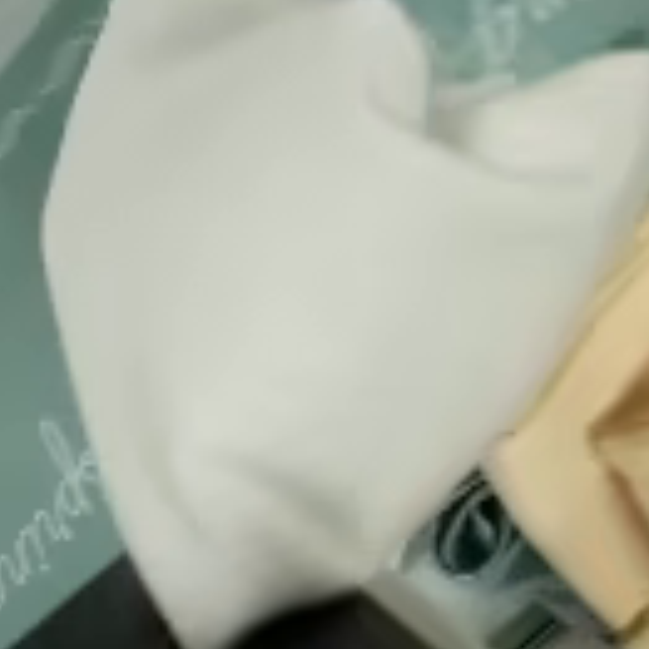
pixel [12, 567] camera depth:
20 in
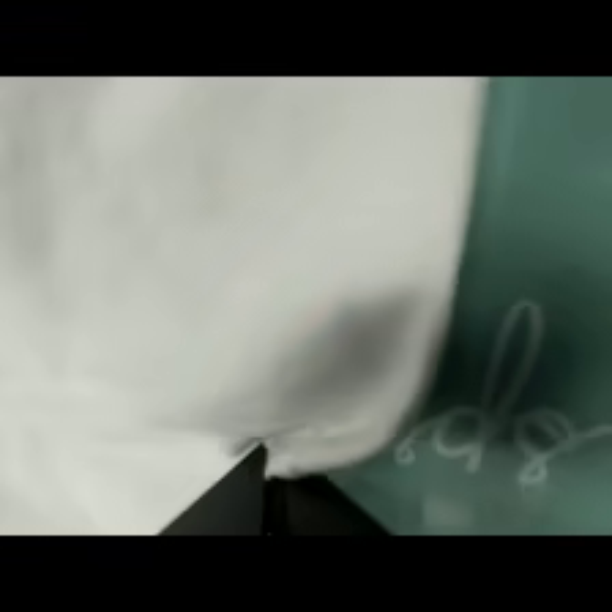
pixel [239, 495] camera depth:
6 in
